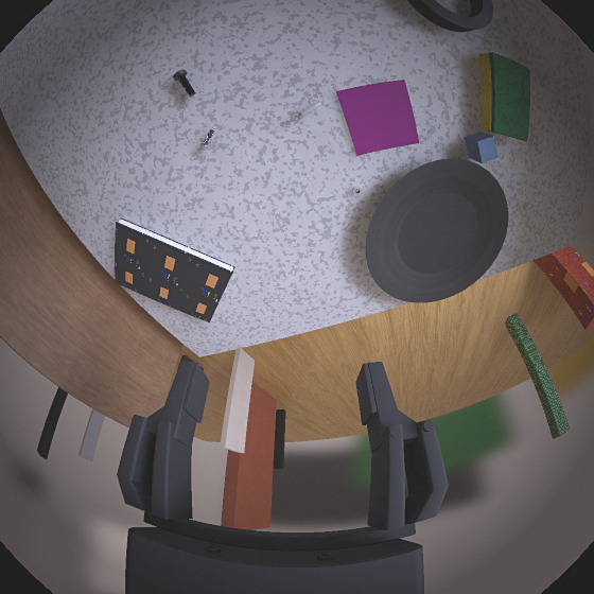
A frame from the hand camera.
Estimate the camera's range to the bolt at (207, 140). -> Somewhere near 20.7 cm.
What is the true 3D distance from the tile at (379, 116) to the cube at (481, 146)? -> It comes to 12.2 cm.
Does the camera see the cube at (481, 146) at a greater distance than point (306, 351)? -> no
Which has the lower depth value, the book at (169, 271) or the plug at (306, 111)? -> The plug is closest.
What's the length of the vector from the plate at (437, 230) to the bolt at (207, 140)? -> My estimate is 30.9 cm.
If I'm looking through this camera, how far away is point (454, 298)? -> Roughly 132.7 cm from the viewpoint.
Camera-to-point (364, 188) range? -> 25.3 cm, roughly.
